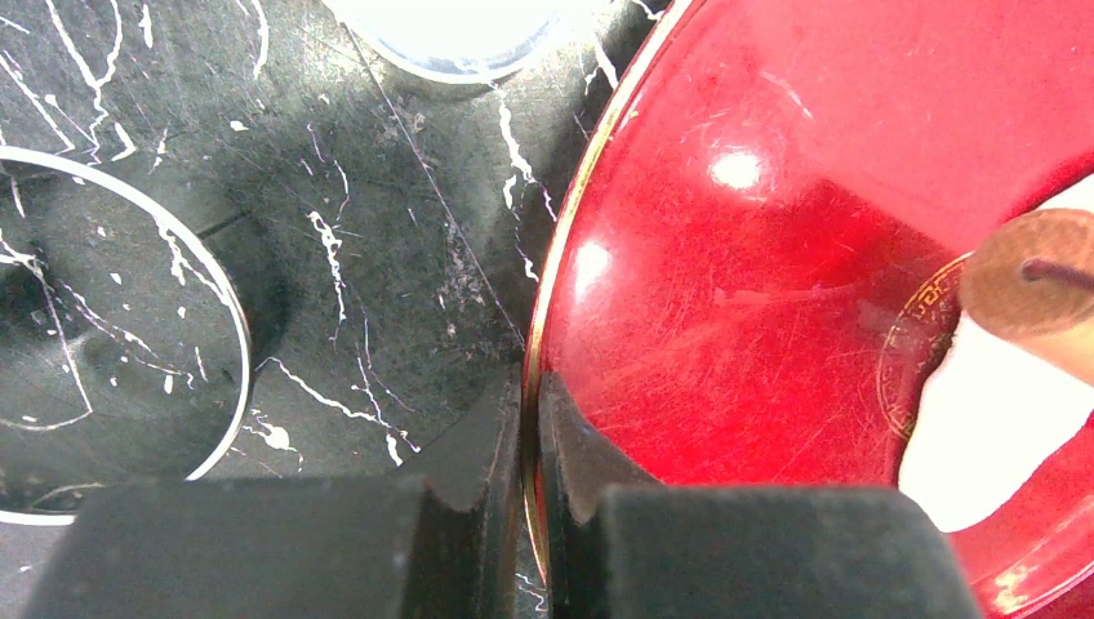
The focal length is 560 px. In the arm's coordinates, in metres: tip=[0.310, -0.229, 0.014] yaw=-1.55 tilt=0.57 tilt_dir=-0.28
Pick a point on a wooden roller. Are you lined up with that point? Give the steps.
Wooden roller: at (1027, 277)
Going straight down, the gripper lands at: (527, 379)
Error right in the picture ≈ 0.102 m
Error up in the picture ≈ 0.035 m
Picture right, in the arm's axes = (cos(yaw), sin(yaw)) = (cos(-1.55), sin(-1.55)) = (0.021, -1.000)
Picture up, in the arm's axes = (-sin(yaw), cos(yaw)) = (1.000, 0.021)
Move = error right × picture right + error up × picture up = 0.102 × (0.021, -1.000) + 0.035 × (1.000, 0.021) = (0.037, -0.101) m
Target = tip + move = (0.310, -0.229) + (0.037, -0.101) = (0.347, -0.330) m
Length of the move = √(0.037² + (-0.101)²) = 0.108 m
Lined up (within 0.02 m)? 0.108 ≥ 0.02, so no
